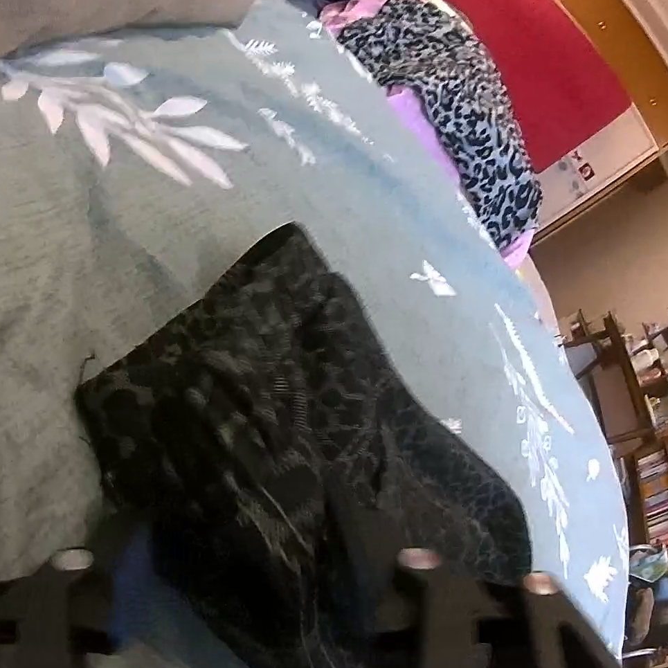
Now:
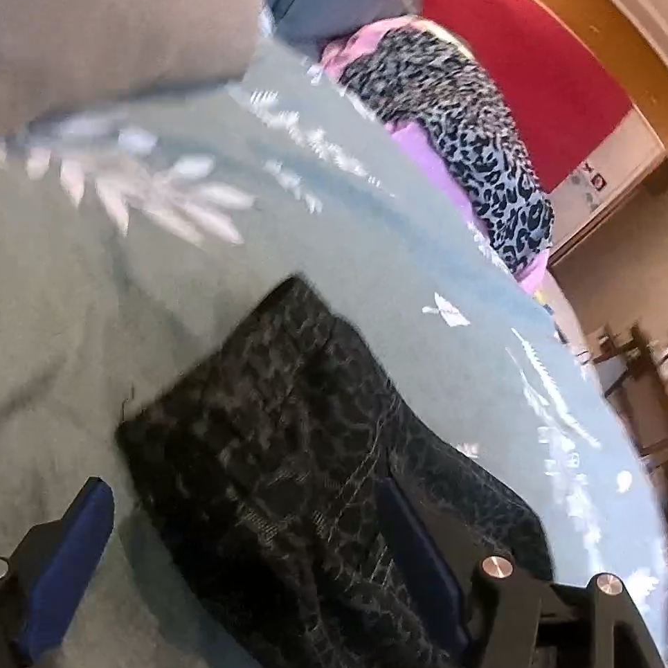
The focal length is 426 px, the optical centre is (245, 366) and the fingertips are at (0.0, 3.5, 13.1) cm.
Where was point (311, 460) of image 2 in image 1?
[310, 436]
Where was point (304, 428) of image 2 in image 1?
[301, 397]
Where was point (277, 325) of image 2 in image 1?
[275, 277]
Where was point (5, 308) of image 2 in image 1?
out of view
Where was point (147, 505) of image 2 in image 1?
[106, 484]
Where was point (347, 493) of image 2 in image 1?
[336, 471]
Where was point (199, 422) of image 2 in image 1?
[195, 388]
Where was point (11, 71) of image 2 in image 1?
out of view
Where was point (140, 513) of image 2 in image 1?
[101, 493]
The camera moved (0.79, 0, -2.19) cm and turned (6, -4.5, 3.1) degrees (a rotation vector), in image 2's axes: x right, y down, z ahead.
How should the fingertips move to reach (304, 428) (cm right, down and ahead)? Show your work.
Match in image 1: (301, 397)
Lens distortion: small
Without the rotation = (301, 397) rotated by (-6, 4.5, -3.1) degrees = (339, 439)
Disparity in x = 339 − 304 = 35 px
Pixels from centre = 339 − 245 = 94 px
Depth = (focal length × move right − pixels from centre × move ahead) ÷ disparity = (426 × 0.79 − 94 × (-2.19)) ÷ 35 = (336.54 − (-205.86)) ÷ 35 = 542.4 ÷ 35 = 15.5 cm
Right of the camera = (x − centre x) × depth ÷ focal length = (304 − 245) × 15.5 ÷ 426 = 2.1 cm
Down from the camera = (y − centre y) × depth ÷ focal length = (428 − 366) × 15.5 ÷ 426 = 2.3 cm
From the fingertips = (right, down, depth) − fingertips = (2.1, 2.3, 15.5) − (0.0, 3.5, 13.1) = (2.1, -1.2, 2.4) cm
Between the fingers? no
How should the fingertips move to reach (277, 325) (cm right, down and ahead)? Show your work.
Match in image 1: (275, 277)
Lens distortion: small
Without the rotation = (275, 277) rotated by (-6, 4.5, -3.1) degrees = (304, 320)
Disparity in x = 304 − 277 = 27 px
Pixels from centre = 304 − 245 = 59 px
Depth = (focal length × move right − pixels from centre × move ahead) ÷ disparity = (426 × 0.79 − 59 × (-2.19)) ÷ 27 = (336.54 − (-129.21)) ÷ 27 = 465.75 ÷ 27 = 17.2 cm
Right of the camera = (x − centre x) × depth ÷ focal length = (277 − 245) × 17.2 ÷ 426 = 1.3 cm
Down from the camera = (y − centre y) × depth ÷ focal length = (325 − 366) × 17.2 ÷ 426 = -1.7 cm
From the fingertips = (right, down, depth) − fingertips = (1.3, -1.7, 17.2) − (0.0, 3.5, 13.1) = (1.3, -5.2, 4.1) cm
Between the fingers? no
